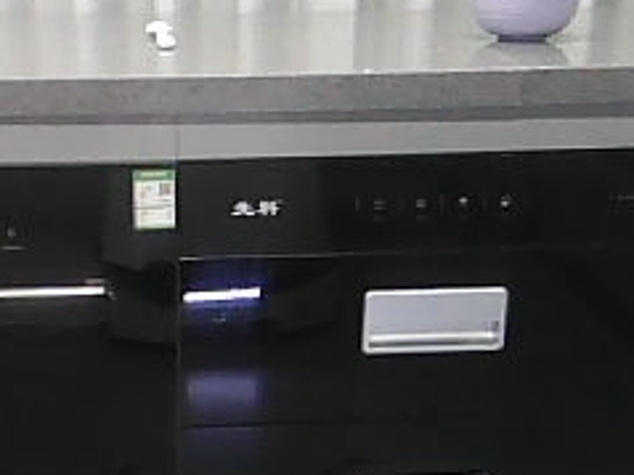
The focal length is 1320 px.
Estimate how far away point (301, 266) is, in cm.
146.6
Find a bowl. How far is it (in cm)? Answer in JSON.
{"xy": [523, 11], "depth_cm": 154.7}
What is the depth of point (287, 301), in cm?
148.0
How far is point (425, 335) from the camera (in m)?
1.509
